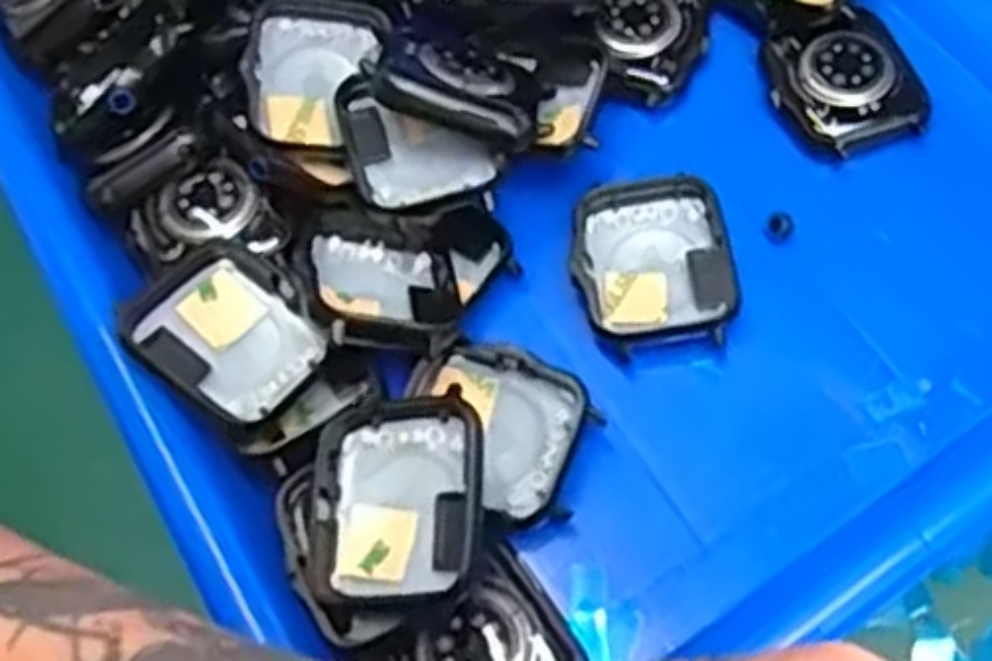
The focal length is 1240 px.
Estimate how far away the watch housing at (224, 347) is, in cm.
28.5
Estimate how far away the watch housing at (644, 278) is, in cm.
31.0
